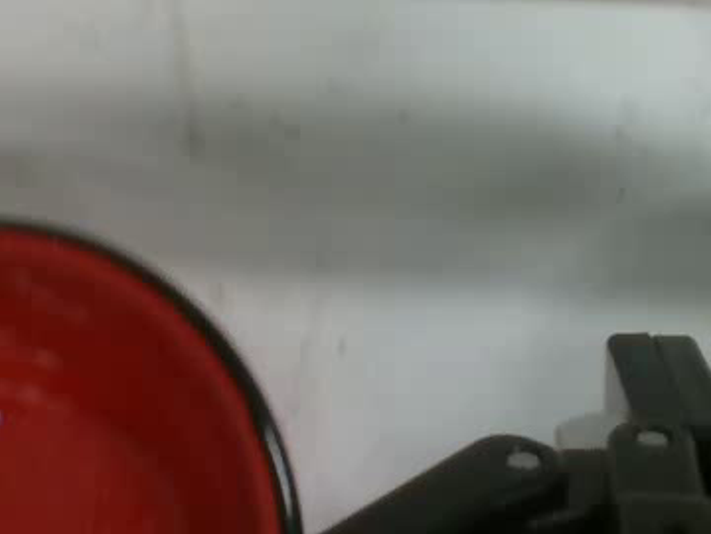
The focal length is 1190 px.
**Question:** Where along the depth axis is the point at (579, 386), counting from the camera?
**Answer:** 32.7 cm

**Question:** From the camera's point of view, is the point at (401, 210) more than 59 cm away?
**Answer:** no

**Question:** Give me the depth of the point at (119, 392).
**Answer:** 30.6 cm

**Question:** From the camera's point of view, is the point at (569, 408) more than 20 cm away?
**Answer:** yes

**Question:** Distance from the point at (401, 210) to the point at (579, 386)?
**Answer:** 6.9 cm

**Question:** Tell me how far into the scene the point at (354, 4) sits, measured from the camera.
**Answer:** 33.7 cm

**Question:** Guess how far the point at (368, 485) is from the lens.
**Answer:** 33.4 cm

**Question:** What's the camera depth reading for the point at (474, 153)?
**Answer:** 33.3 cm

